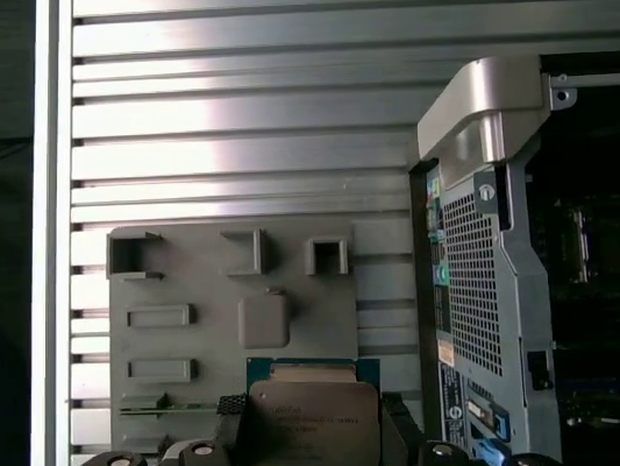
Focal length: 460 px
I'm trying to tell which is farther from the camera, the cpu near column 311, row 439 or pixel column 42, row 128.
pixel column 42, row 128
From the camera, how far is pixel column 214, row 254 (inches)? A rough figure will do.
16
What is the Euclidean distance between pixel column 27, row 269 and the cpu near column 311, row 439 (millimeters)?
1322
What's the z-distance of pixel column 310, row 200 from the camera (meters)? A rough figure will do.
0.42
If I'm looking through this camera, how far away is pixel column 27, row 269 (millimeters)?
1219
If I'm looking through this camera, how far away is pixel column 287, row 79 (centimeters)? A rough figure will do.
43
